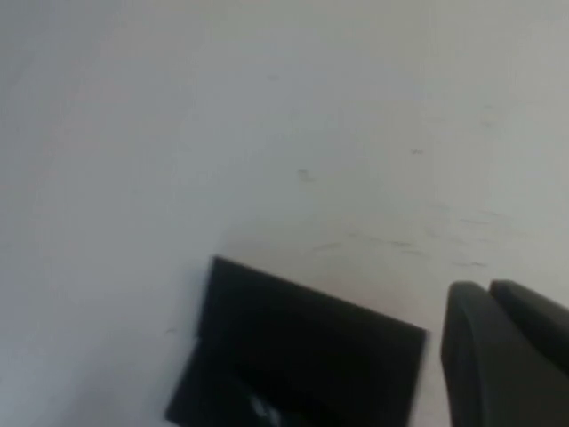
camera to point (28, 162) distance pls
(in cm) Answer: 60.3 centimeters
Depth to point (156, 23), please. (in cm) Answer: 63.4 centimeters
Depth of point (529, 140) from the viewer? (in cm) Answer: 42.3 centimeters
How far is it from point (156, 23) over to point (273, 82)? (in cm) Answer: 19.5 centimeters
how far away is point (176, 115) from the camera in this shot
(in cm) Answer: 55.8 centimeters
